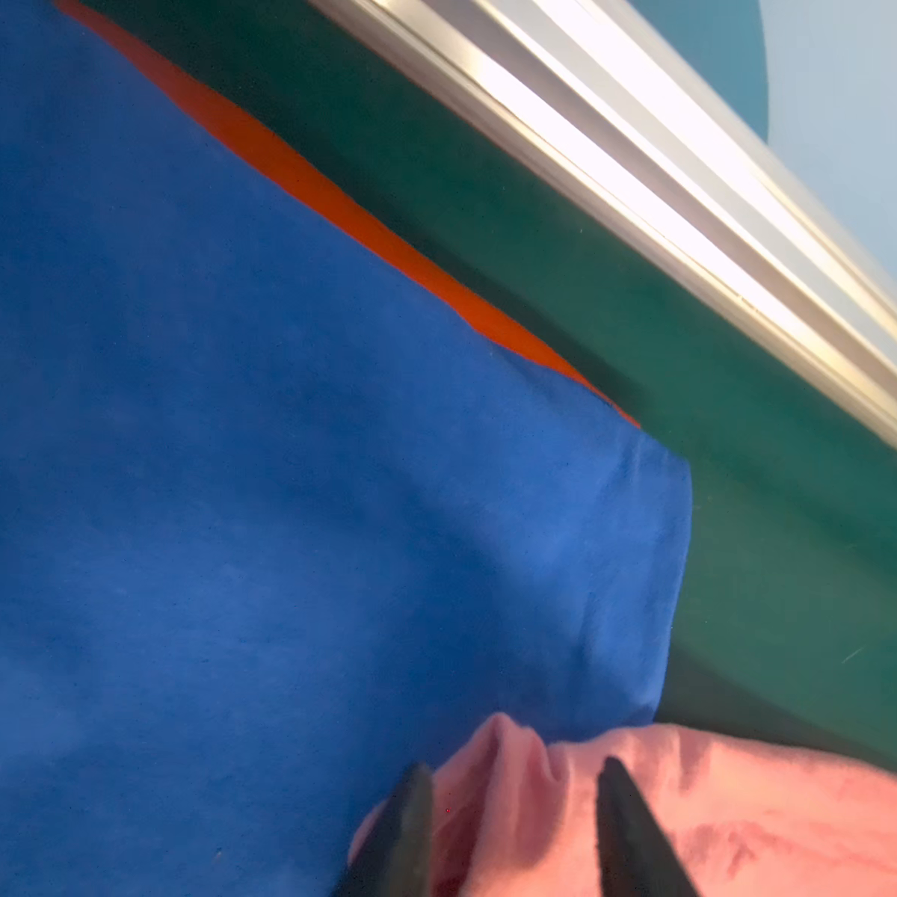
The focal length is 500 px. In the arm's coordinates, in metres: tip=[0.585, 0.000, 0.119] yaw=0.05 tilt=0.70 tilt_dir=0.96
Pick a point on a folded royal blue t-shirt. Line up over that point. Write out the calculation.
Folded royal blue t-shirt: pixel (116, 465)
Spot straight below the gripper: (415, 670)
Error right in the image ~ -0.071 m
Error up in the image ~ 0.054 m
Image right, in the arm's axes = (cos(yaw), sin(yaw)) = (cos(0.05), sin(0.05)) = (0.999, 0.050)
Image up, in the arm's axes = (-sin(yaw), cos(yaw)) = (-0.050, 0.999)
Move = error right * image right + error up * image up = -0.071 * (0.999, 0.050) + 0.054 * (-0.050, 0.999) = (-0.074, 0.050) m
New position = tip + move = (0.585, 0.000) + (-0.074, 0.050) = (0.511, 0.050) m
Length of the move = sqrt((-0.074)**2 + 0.050**2) = 0.089 m
Lined up before moving (within 0.02 m)? 0.089 >= 0.02, so no
